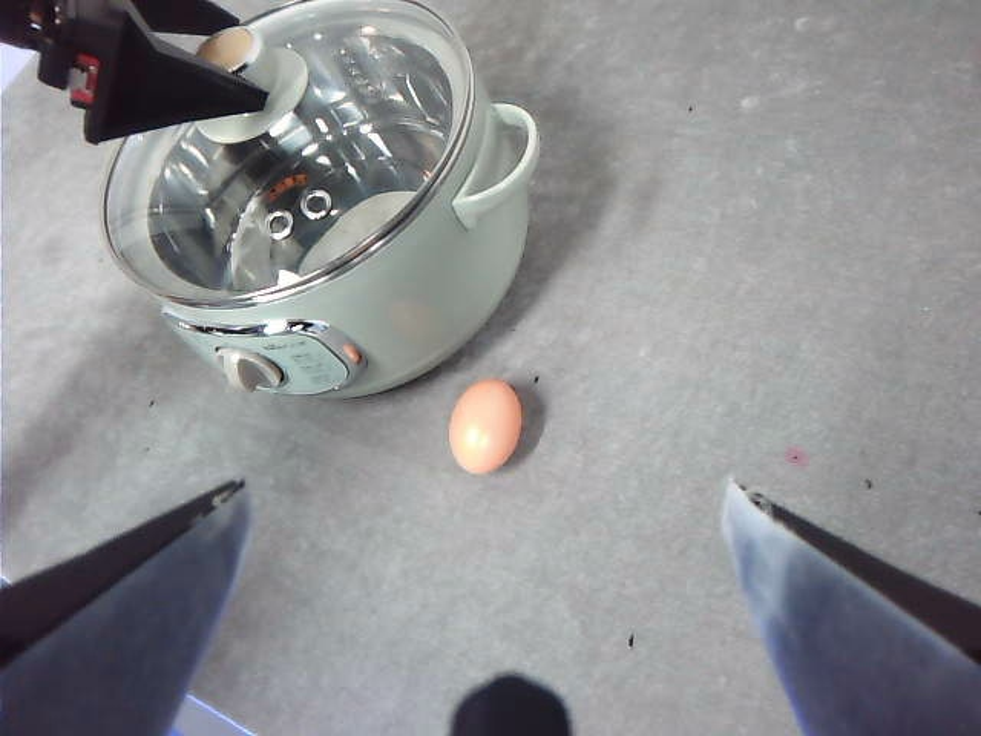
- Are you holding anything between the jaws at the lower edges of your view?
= No, there is nothing held between them.
- Could you estimate how far the egg at (486, 428) is from the camera? (Unit: m) Just the number.
= 0.398
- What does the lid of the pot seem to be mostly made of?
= Clear glass
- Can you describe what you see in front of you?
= A pale green electric cooker with a see-through lid sits on a grey surface, and a dark gripper is at the knob on its lid. A single brownish-orange egg lies on the surface beside the cooker. My own gripper's jaws show at the lower left and lower right.
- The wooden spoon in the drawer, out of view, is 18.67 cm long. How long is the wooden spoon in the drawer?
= The wooden spoon is 18.67 cm long.
- Ignore everything else; how wide is the egg at (486, 428)? (Unit: m) Just the number.
= 0.045
